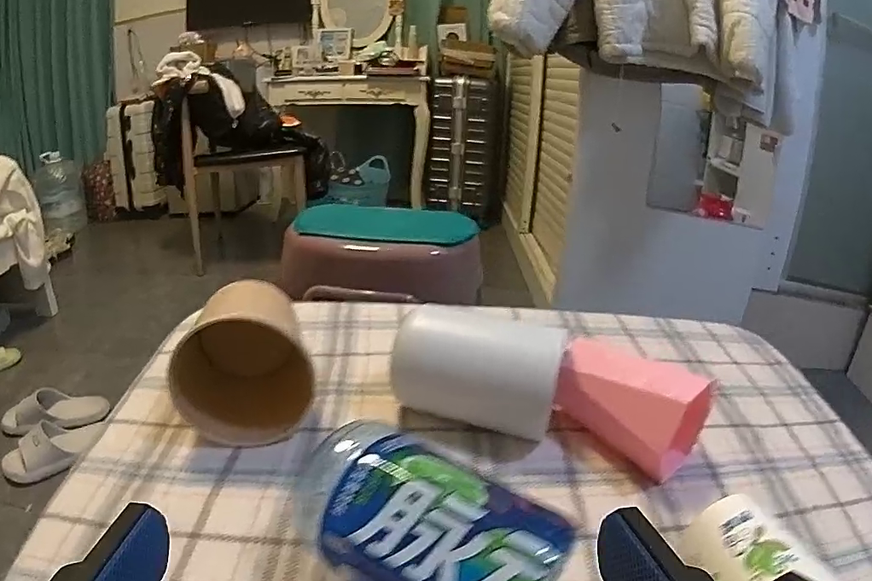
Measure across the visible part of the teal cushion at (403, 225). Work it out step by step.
Actual size ≈ 31.3 cm
Endpoints: (296, 219), (478, 230)
Size in pixels = sqrt((478 - 296)^2 + (230 - 219)^2) = 182 px
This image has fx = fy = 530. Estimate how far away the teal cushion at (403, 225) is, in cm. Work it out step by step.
Depth = focal length * actual size / size in pixels = 530 * 31.3 / 182 = 91.1 cm
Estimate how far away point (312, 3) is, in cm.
223.1
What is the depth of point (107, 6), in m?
2.330
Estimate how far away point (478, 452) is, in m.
0.317
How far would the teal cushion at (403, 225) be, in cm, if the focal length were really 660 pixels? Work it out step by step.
Depth = focal length * actual size / size in pixels = 660 * 31.3 / 182 = 113.5 cm
